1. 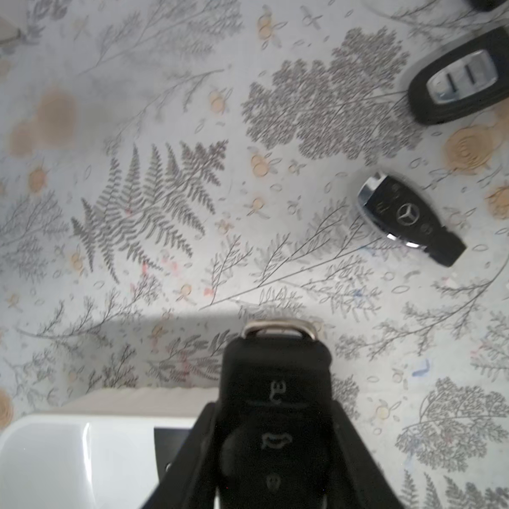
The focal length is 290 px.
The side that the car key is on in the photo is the right.
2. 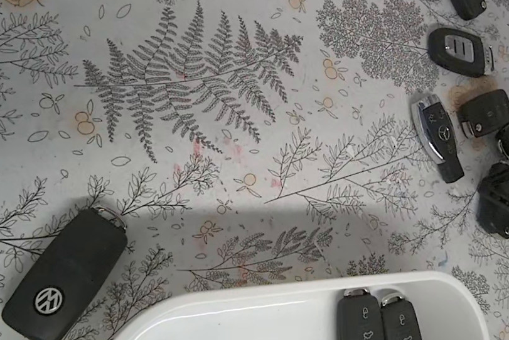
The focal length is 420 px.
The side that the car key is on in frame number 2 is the right.
